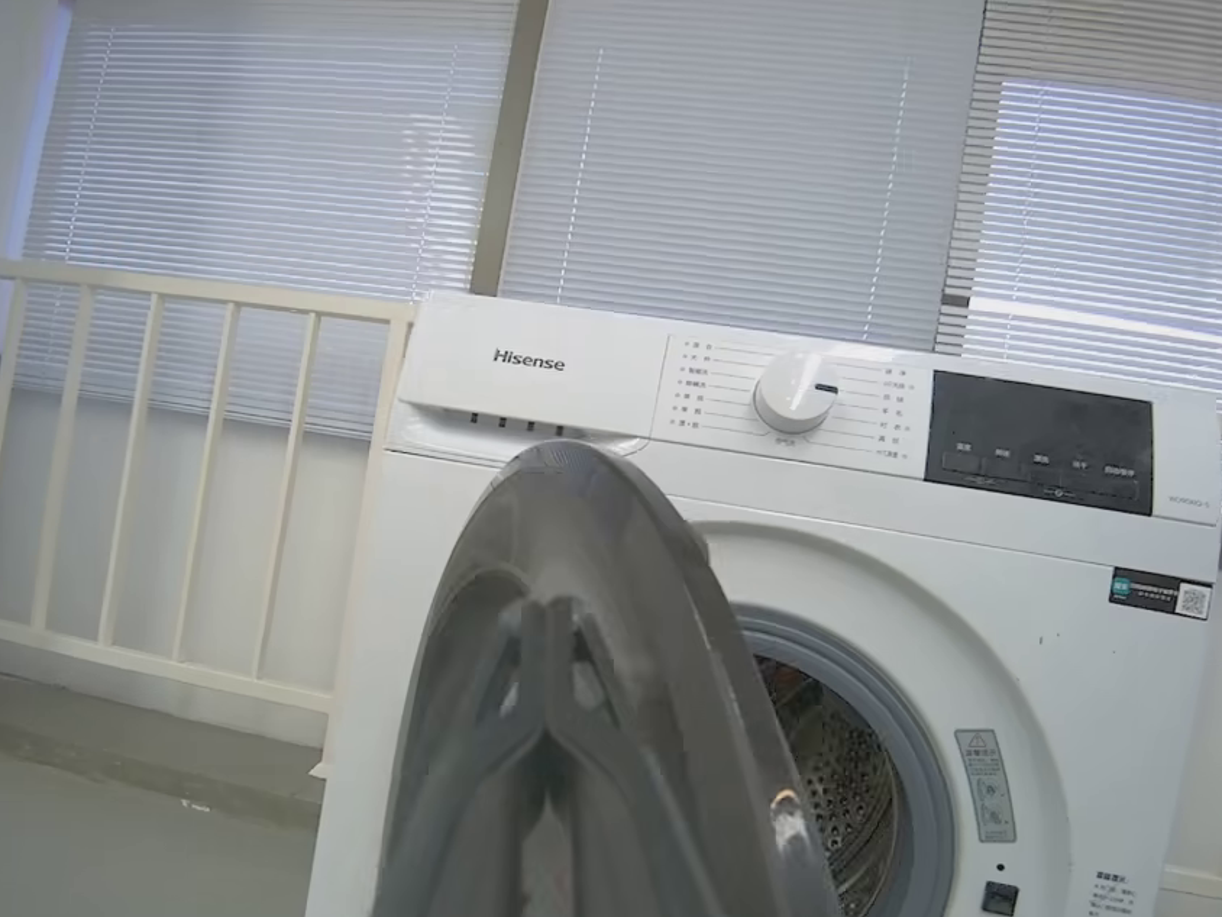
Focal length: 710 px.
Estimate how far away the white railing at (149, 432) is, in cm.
124.9
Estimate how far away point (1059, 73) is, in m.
1.170
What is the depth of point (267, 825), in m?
1.166
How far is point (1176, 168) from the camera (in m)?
1.139
